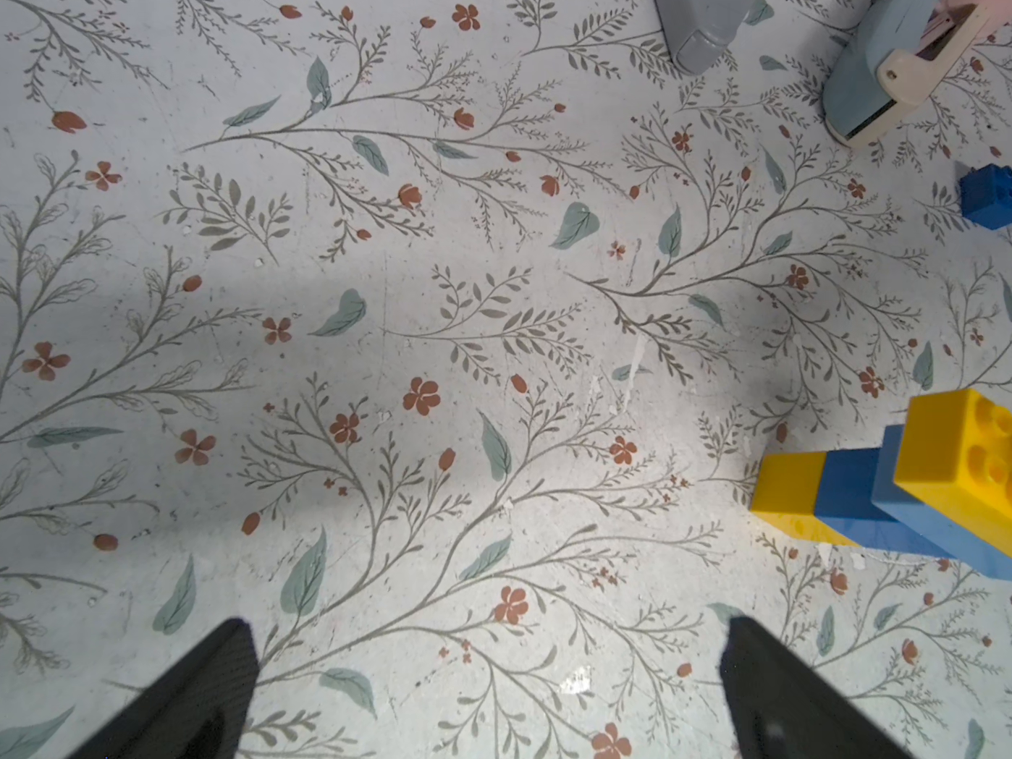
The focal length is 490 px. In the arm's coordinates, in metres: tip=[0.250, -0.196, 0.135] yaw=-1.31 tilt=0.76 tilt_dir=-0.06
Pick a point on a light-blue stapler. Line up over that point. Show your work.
Light-blue stapler: pixel (881, 74)
Spot straight below the gripper: (403, 563)
Offset right in the image ≈ 0.275 m
Offset up in the image ≈ 0.262 m
Image right, in the arm's axes = (cos(yaw), sin(yaw)) = (cos(-1.31), sin(-1.31)) = (0.258, -0.966)
Image up, in the arm's axes = (-sin(yaw), cos(yaw)) = (0.966, 0.258)
Move = offset right × image right + offset up × image up = 0.275 × (0.258, -0.966) + 0.262 × (0.966, 0.258) = (0.324, -0.198) m
Goal = tip + move = (0.250, -0.196) + (0.324, -0.198) = (0.574, -0.394) m
Length of the move = √(0.324² + (-0.198)²) = 0.380 m
Lined up already (within 0.02 m)? 0.380 ≥ 0.02, so no
